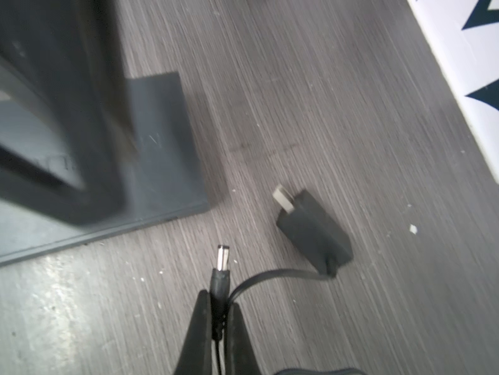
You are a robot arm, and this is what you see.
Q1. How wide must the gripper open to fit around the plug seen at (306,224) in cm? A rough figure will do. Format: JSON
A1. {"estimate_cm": 3}

